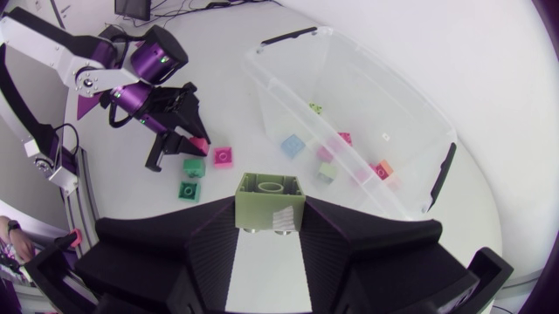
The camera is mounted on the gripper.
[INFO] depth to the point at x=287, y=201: 0.088 meters.
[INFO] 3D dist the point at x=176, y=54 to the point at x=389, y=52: 0.608 meters.
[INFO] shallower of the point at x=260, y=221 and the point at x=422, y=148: The point at x=260, y=221.
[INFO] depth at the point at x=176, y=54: 0.208 meters.
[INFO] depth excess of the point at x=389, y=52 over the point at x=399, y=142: 0.211 meters.
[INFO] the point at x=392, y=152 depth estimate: 0.314 meters.
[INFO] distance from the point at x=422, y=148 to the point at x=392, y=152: 0.064 meters.
